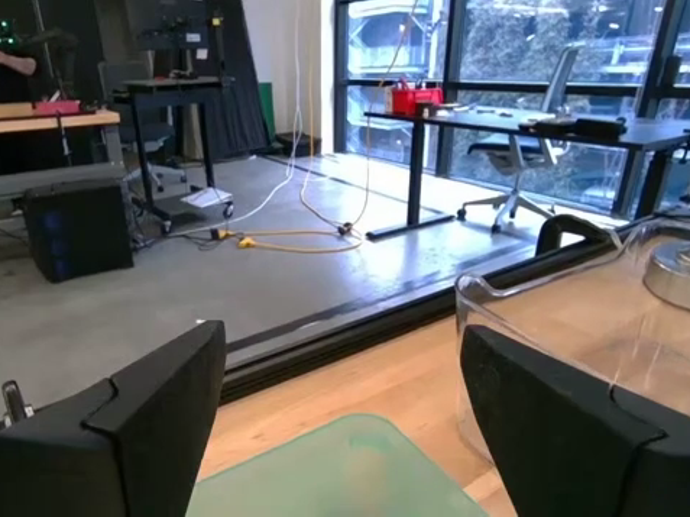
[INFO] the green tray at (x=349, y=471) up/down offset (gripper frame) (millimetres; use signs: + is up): -113
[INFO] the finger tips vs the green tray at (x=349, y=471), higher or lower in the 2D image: higher
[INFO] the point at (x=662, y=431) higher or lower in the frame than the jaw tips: lower
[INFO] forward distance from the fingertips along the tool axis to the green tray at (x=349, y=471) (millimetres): 77
